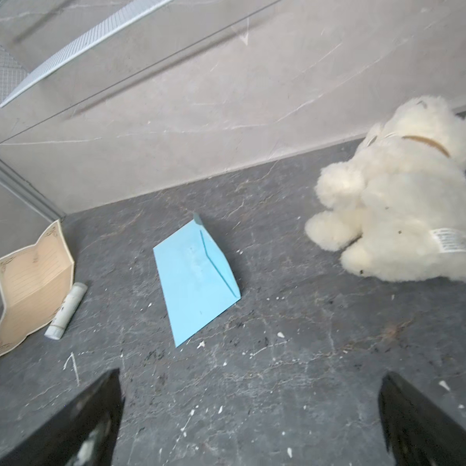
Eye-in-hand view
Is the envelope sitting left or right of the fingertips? Left.
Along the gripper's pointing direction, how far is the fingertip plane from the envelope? Approximately 28.9 cm.
